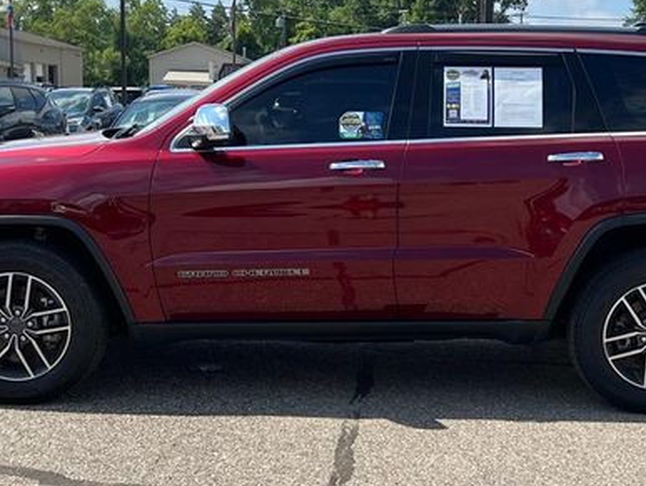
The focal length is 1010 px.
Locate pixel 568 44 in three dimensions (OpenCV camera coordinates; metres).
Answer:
(1.26, -1.02, 5.15)

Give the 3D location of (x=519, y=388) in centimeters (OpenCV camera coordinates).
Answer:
(110, 81, 557)

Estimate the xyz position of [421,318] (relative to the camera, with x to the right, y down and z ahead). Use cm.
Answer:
(50, 38, 511)

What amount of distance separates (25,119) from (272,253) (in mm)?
11985

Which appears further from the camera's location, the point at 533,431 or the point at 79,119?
the point at 79,119

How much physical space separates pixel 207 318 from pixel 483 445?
1.53 meters

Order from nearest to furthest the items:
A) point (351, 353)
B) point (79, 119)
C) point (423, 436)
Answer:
point (423, 436), point (351, 353), point (79, 119)

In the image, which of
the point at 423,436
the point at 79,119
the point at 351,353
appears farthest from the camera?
the point at 79,119

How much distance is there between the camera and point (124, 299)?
511 centimetres

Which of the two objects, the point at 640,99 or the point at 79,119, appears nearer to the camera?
the point at 640,99

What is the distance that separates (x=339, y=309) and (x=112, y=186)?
1.28 m

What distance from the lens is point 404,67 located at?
16.9 ft

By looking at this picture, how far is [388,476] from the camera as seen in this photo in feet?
13.9

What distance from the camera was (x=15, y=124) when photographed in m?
15.6

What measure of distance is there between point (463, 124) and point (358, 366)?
1713mm

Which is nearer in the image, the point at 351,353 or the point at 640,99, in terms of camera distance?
the point at 640,99

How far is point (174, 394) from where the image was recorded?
543 centimetres

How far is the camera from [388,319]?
5111 millimetres

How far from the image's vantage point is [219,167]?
16.5 ft

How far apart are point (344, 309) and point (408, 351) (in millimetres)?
1392

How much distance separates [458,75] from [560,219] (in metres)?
0.89

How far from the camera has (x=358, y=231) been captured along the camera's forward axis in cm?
500

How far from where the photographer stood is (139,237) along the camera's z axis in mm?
5037
